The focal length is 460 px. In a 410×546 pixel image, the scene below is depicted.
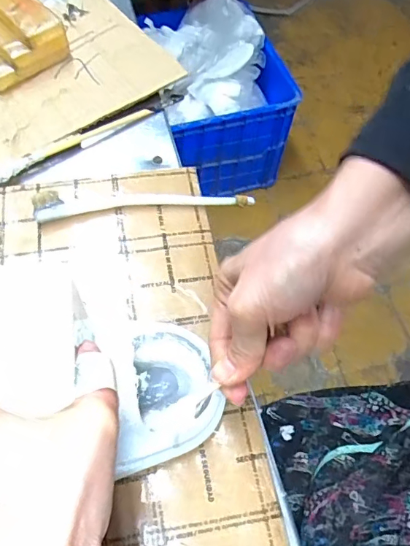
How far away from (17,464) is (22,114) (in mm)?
340

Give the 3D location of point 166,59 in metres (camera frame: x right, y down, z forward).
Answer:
(-0.036, -0.200, 0.438)

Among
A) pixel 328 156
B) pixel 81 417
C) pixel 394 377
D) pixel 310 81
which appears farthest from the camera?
pixel 310 81

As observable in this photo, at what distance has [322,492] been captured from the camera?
33.6 centimetres

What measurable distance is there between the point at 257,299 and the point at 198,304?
0.115 meters

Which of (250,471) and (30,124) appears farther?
(30,124)

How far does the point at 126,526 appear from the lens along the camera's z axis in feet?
0.855

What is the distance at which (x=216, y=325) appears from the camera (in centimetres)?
26.7

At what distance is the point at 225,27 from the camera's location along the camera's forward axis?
1.190m

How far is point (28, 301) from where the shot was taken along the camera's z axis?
0.221 metres

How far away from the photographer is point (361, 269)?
22.3 centimetres

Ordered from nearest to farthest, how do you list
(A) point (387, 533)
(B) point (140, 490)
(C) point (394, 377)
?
(B) point (140, 490), (A) point (387, 533), (C) point (394, 377)

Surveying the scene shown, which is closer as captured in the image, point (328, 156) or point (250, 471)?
point (250, 471)

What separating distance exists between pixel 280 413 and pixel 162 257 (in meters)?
0.179

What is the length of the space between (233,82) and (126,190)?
885 mm

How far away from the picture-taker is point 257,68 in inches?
47.44

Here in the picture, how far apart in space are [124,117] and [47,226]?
0.129 metres

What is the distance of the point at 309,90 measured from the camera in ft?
5.418

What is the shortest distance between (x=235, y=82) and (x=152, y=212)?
2.946 ft

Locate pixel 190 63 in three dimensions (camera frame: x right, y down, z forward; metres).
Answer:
(-0.035, -0.507, 1.133)

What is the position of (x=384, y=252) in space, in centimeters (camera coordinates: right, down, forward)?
(8.6, -1.0, 22.2)

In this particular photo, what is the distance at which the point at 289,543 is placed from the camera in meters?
0.264

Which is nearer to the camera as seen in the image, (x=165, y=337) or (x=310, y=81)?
(x=165, y=337)
